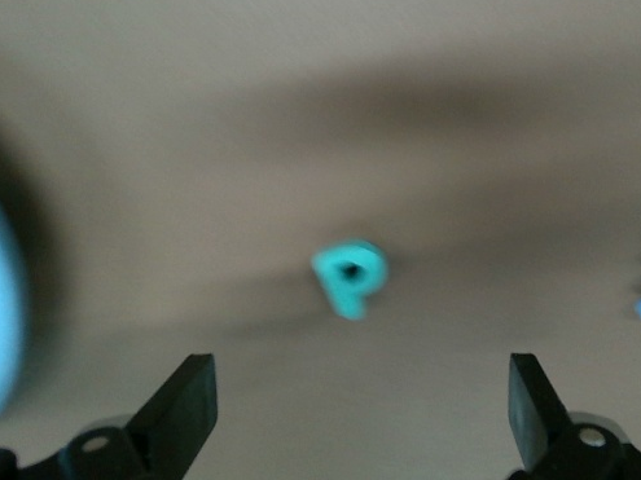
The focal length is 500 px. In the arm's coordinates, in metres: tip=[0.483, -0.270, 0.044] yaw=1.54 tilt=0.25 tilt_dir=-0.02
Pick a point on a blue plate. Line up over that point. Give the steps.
Blue plate: pixel (0, 308)
Spot straight below the gripper: (369, 286)
Error right in the picture ≈ -0.136 m
Error up in the picture ≈ 0.008 m, after correcting for the viewing angle (in raw pixels, the point is below the landing spot)
Picture right, in the arm's axes = (cos(yaw), sin(yaw)) = (cos(1.54), sin(1.54)) = (0.031, 1.000)
Picture up, in the arm's axes = (-sin(yaw), cos(yaw)) = (-1.000, 0.031)
Move = error right × picture right + error up × picture up = -0.136 × (0.031, 1.000) + 0.008 × (-1.000, 0.031) = (-0.012, -0.136) m
New position = tip + move = (0.483, -0.270) + (-0.012, -0.136) = (0.471, -0.406) m
Distance to move = √((-0.012)² + (-0.136)²) = 0.137 m
Lined up before the move (within 0.02 m)? 0.137 ≥ 0.02, so no
